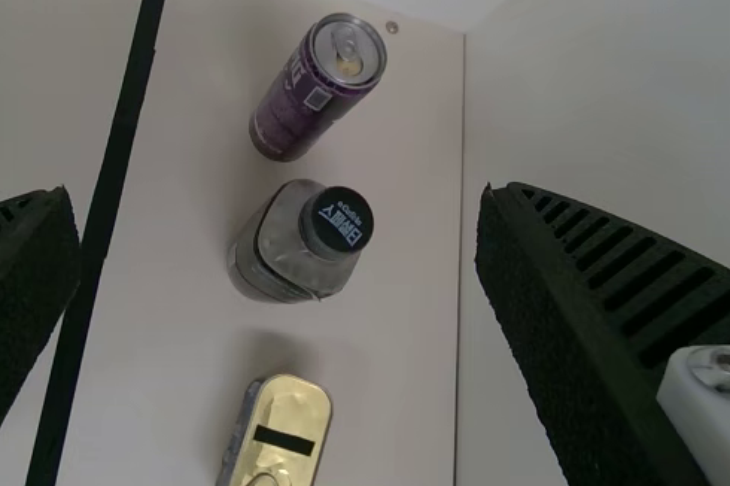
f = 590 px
| gripper opening for the black cap (mm) | 38 |
| gripper opening for the purple can (mm) | 52 |
| the bottle located at 297,251 distance from the black cap located at 340,218 (mm) | 35 |
| nearer of the black cap and the purple can | black cap |
